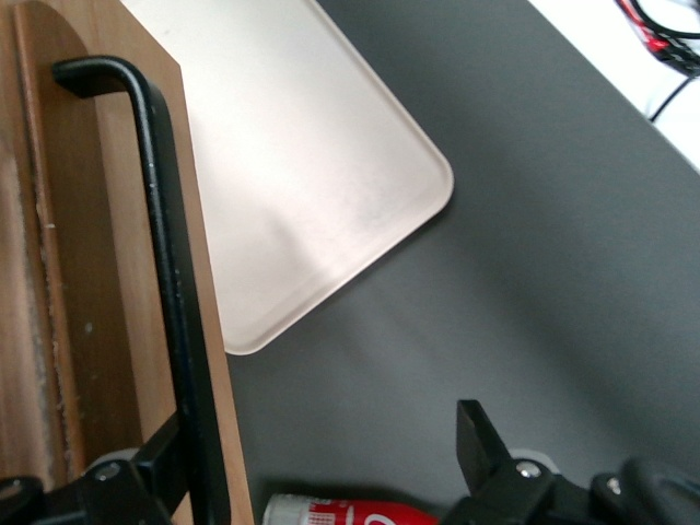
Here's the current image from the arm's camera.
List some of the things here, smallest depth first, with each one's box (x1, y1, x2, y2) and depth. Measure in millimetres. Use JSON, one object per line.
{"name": "wooden drawer", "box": [0, 0, 252, 524], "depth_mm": 129}
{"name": "beige plastic tray", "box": [124, 0, 453, 354], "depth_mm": 402}

